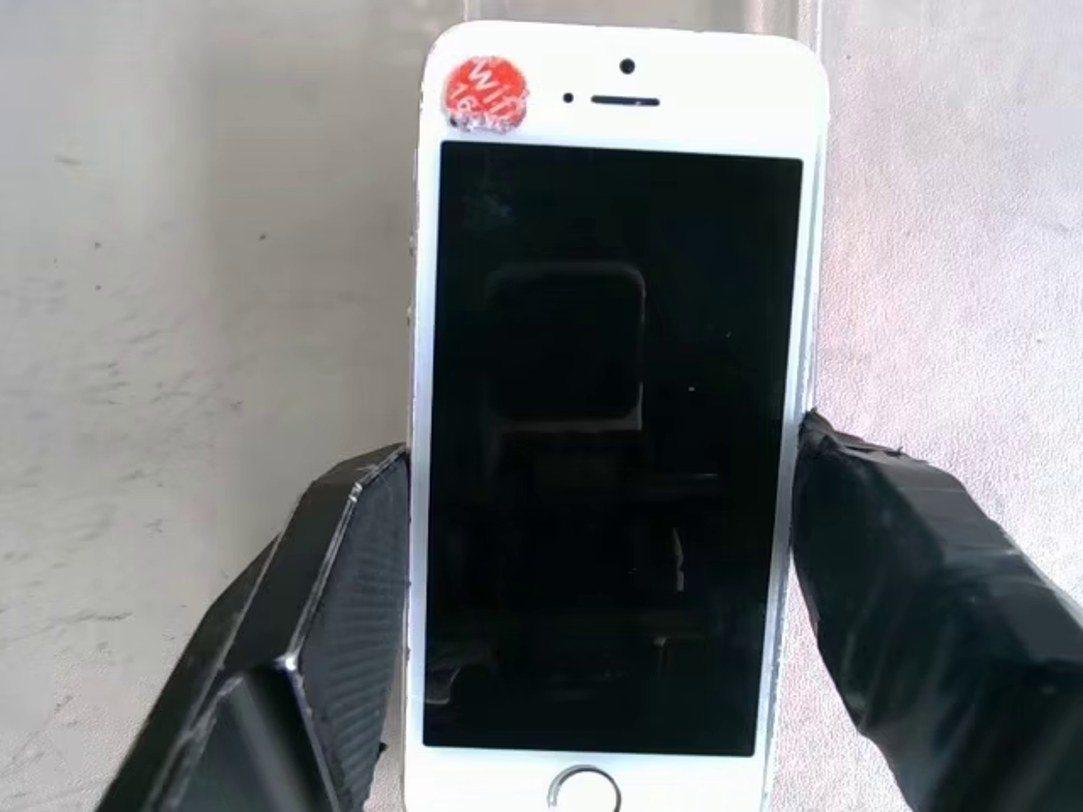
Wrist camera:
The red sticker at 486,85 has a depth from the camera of 3.5in.
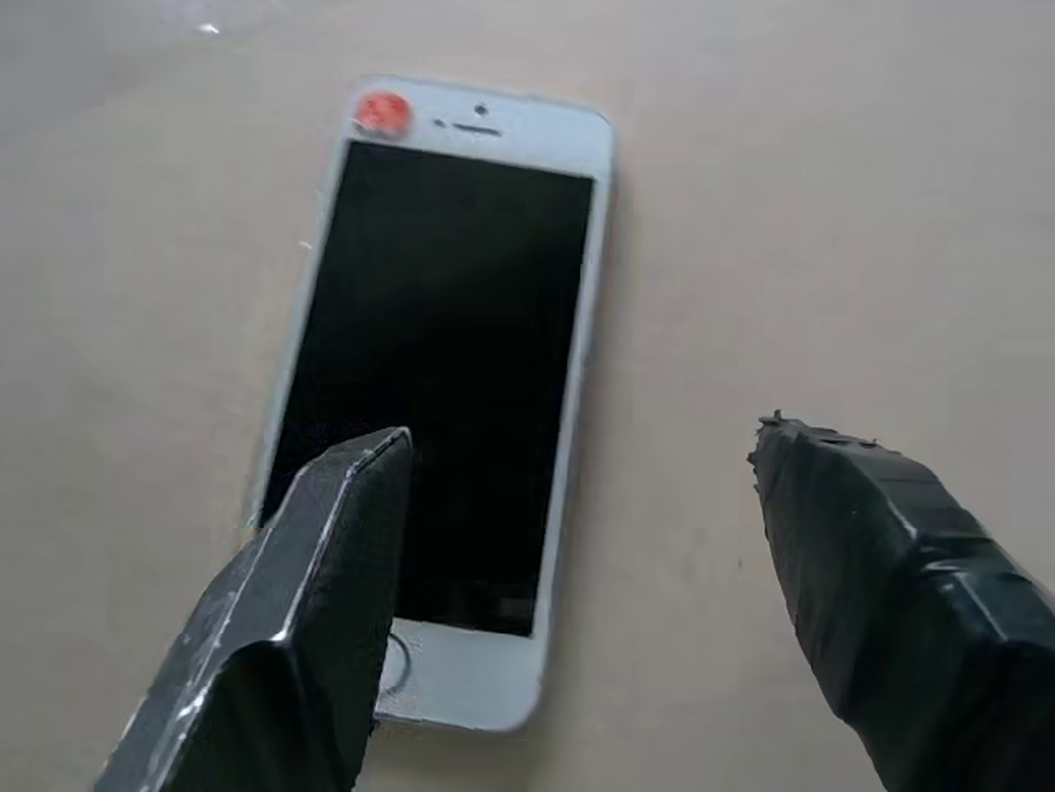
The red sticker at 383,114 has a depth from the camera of 5.2in.
